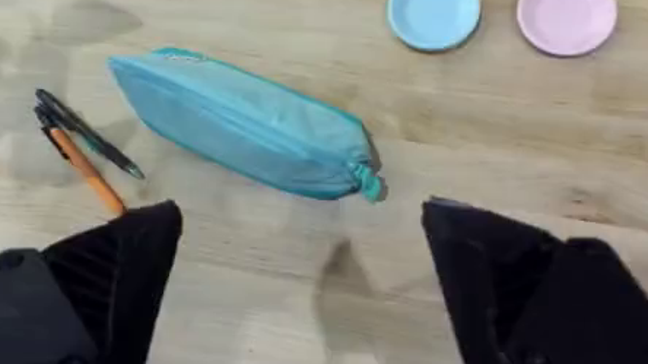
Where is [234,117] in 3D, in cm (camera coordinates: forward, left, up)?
(39.2, 6.7, 4.8)

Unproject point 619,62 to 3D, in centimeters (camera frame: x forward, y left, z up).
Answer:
(46.0, -24.8, 10.1)

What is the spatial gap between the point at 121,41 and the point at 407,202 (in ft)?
1.054

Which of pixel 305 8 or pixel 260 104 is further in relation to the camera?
pixel 305 8

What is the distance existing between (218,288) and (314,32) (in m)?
0.250

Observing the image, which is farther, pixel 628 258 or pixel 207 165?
pixel 207 165

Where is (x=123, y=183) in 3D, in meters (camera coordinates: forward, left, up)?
(0.493, 0.188, -0.001)

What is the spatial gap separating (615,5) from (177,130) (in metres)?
0.383

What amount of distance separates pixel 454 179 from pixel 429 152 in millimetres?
31

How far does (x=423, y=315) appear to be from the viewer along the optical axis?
43.9 centimetres

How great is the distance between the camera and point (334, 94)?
0.484 meters

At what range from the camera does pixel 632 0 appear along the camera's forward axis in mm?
468

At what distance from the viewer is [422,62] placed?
0.480 metres

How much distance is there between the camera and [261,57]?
0.500 metres

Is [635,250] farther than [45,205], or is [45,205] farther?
[45,205]

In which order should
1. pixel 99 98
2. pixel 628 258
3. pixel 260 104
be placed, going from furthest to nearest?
pixel 99 98, pixel 628 258, pixel 260 104

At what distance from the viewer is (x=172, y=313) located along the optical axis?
18.25 inches

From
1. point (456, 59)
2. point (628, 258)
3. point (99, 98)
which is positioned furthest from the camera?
point (99, 98)

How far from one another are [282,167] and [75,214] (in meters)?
0.221

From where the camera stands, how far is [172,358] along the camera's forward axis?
456 mm

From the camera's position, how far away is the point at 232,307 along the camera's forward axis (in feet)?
1.504

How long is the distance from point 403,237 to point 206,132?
18.5 cm

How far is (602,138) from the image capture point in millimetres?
449
